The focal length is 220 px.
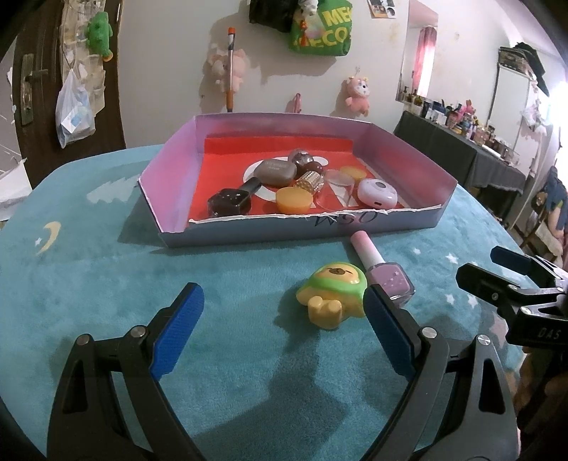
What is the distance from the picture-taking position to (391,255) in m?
0.191

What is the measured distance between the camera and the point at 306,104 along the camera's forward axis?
1133mm

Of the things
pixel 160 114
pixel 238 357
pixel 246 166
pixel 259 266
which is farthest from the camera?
pixel 160 114

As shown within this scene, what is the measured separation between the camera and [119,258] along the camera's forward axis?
0.157 m

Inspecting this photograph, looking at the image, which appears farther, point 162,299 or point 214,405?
point 162,299

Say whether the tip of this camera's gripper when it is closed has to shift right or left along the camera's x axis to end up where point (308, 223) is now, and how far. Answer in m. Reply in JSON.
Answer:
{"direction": "right", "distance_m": 0.021}

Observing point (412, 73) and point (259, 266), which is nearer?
point (259, 266)

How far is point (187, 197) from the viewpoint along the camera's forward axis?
23.0 cm

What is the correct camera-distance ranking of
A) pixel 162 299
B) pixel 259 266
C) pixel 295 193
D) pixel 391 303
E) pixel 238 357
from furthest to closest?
pixel 295 193, pixel 259 266, pixel 162 299, pixel 238 357, pixel 391 303

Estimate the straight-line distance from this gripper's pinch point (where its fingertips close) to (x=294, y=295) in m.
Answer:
0.028

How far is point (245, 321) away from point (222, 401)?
57 millimetres

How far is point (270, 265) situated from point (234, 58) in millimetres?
1110

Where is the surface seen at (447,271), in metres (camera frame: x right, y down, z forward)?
(0.171, 0.047, 0.176)

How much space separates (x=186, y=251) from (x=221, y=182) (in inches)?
4.62

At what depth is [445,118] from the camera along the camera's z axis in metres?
1.125

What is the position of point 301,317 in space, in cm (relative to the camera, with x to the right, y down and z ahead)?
(1.3, 6.2, 14.0)

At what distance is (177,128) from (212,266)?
122.5cm

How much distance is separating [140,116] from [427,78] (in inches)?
76.12

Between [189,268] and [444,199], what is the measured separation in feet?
0.920

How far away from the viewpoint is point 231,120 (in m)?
0.308

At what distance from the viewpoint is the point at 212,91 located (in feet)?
3.247

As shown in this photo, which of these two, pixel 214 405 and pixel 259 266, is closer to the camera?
pixel 214 405

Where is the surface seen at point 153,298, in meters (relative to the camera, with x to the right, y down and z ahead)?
(-0.095, 0.053, 0.136)

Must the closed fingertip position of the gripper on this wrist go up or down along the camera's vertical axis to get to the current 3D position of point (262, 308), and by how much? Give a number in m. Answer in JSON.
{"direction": "down", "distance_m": 0.022}

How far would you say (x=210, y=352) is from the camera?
0.372 ft

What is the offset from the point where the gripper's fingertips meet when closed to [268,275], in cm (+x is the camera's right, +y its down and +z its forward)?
(-1.0, 0.3, 3.4)

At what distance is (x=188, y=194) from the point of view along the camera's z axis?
0.236 meters
